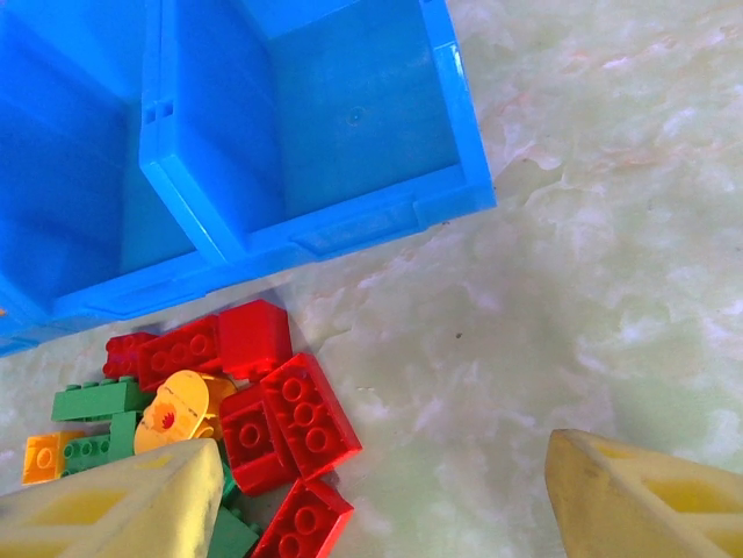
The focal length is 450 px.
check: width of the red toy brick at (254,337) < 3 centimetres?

No

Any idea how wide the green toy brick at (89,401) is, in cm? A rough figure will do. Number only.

2

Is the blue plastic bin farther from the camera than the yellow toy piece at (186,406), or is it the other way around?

yellow toy piece

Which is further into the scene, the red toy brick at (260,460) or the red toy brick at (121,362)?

red toy brick at (121,362)

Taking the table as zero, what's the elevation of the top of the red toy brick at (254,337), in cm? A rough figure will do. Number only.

3

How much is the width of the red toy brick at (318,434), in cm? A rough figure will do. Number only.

4

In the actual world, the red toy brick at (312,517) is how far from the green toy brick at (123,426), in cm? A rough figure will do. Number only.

14

